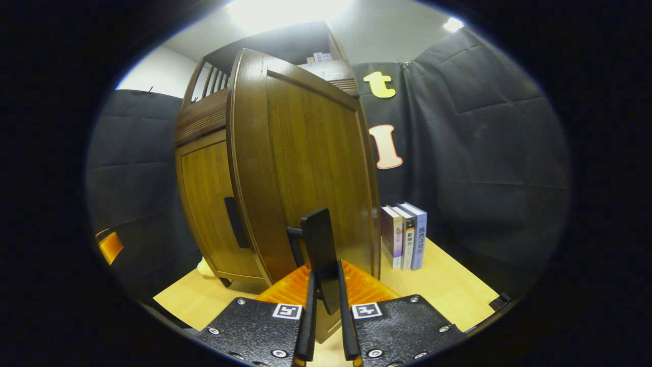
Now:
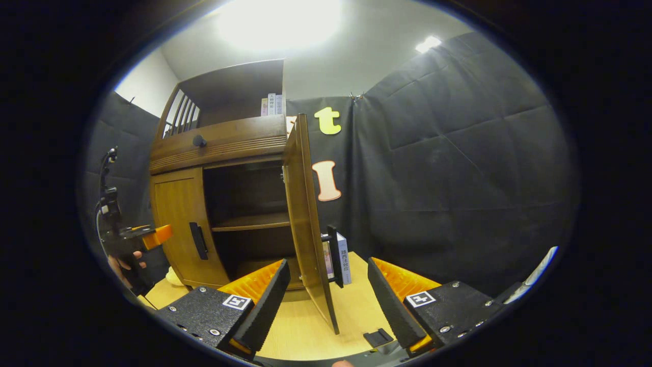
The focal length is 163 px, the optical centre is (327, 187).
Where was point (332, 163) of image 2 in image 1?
[390, 127]
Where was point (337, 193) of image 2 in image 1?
[398, 161]
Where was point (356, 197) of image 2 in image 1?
[418, 165]
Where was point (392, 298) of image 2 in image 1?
on the gripper
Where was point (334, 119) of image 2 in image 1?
[386, 83]
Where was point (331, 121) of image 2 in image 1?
[383, 85]
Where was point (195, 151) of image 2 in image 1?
[231, 105]
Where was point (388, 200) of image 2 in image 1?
[459, 169]
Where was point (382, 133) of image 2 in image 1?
[444, 95]
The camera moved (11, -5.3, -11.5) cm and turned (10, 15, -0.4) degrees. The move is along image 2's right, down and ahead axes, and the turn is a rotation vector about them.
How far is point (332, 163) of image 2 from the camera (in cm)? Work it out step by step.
Same point in image 1: (390, 127)
Lens distortion: too large to triangulate
Depth by eye ≈ 119.2 cm
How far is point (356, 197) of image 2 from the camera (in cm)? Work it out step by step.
Same point in image 1: (418, 165)
Lens distortion: too large to triangulate
Depth by eye ≈ 116.3 cm
